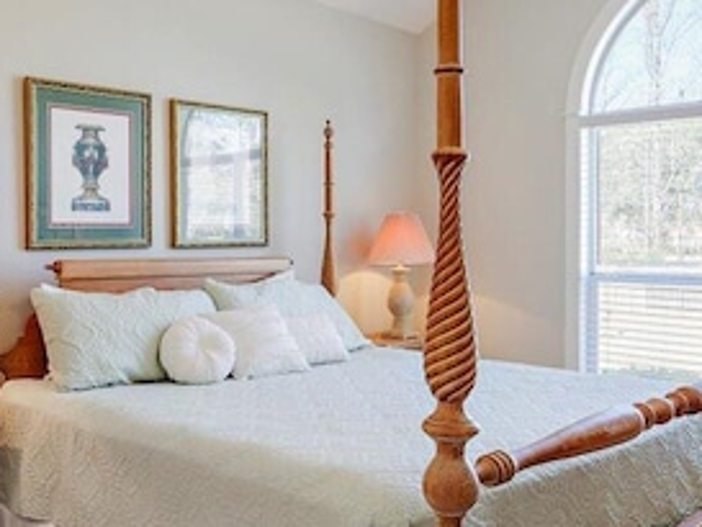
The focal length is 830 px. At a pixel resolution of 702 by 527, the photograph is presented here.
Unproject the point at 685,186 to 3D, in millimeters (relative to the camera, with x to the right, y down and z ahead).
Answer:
(1628, -374, 4137)

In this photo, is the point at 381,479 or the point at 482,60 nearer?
the point at 381,479

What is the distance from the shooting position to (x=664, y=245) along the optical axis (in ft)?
13.8

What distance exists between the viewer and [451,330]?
144cm

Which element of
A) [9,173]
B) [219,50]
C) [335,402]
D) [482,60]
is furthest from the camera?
[482,60]

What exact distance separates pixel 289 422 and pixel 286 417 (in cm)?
7

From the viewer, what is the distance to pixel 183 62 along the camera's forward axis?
12.5ft

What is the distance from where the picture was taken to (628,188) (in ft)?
14.2

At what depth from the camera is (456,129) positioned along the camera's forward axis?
1.51m

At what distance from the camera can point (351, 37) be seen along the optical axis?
15.3ft

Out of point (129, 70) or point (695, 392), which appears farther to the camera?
point (129, 70)

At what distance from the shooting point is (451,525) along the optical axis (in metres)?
1.48

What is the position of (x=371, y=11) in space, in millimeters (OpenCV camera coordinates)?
(109, -1418, 4721)

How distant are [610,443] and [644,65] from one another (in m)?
2.90

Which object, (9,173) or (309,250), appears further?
(309,250)

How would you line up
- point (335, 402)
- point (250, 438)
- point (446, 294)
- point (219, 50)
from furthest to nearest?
1. point (219, 50)
2. point (335, 402)
3. point (250, 438)
4. point (446, 294)

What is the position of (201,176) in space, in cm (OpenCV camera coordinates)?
(-71, -41, 388)

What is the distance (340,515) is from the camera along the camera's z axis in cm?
167

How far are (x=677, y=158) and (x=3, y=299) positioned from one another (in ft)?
10.4

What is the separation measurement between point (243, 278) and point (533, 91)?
1.90 meters

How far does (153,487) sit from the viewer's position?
2.12m

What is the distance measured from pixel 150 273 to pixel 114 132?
2.07 feet

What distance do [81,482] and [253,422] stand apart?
1.89 ft
